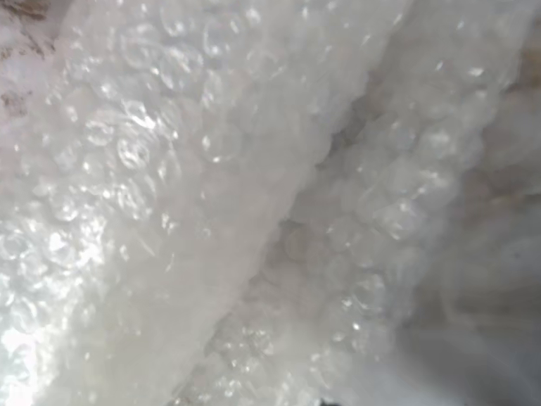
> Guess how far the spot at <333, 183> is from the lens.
15.5 cm
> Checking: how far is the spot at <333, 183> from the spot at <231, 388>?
7.1 cm
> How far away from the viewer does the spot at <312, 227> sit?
15.6 cm
